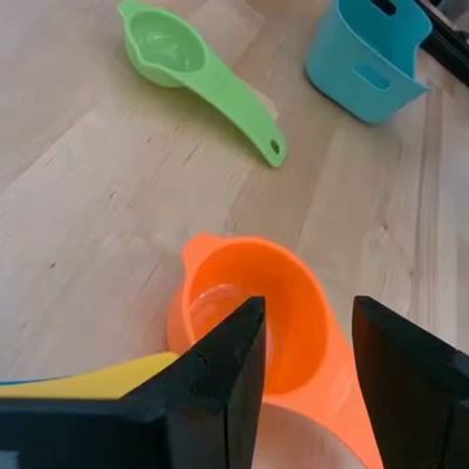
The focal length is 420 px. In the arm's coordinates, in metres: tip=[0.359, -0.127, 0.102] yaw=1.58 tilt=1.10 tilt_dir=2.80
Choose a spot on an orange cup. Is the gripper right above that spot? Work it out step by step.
Orange cup: at (295, 317)
Going straight down, the gripper lands at: (158, 404)
Error right in the picture ≈ 0.052 m
Error up in the picture ≈ 0.043 m
Picture right, in the arm's axes = (cos(yaw), sin(yaw)) = (cos(1.58), sin(1.58)) = (-0.009, 1.000)
Picture up, in the arm's axes = (-sin(yaw), cos(yaw)) = (-1.000, -0.009)
Move = error right × picture right + error up × picture up = 0.052 × (-0.009, 1.000) + 0.043 × (-1.000, -0.009) = (-0.043, 0.052) m
New position = tip + move = (0.359, -0.127) + (-0.043, 0.052) = (0.316, -0.075) m
Distance to move = √((-0.043)² + 0.052²) = 0.067 m
Lined up (within 0.02 m)? 0.067 ≥ 0.02, so no
